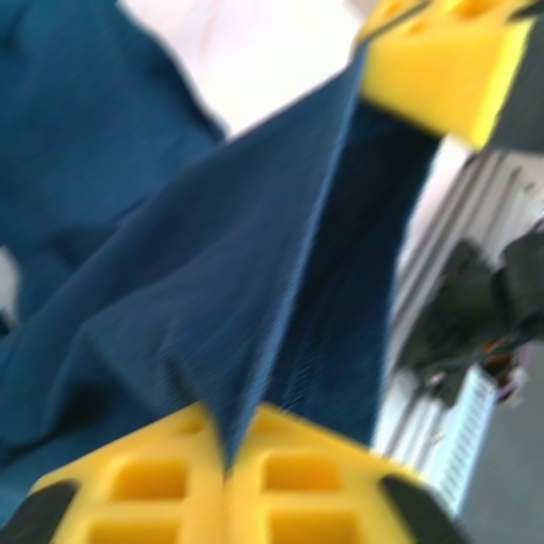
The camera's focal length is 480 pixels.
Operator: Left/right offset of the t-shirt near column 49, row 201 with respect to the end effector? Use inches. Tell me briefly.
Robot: 4.3 inches left to line up with the t-shirt near column 49, row 201.
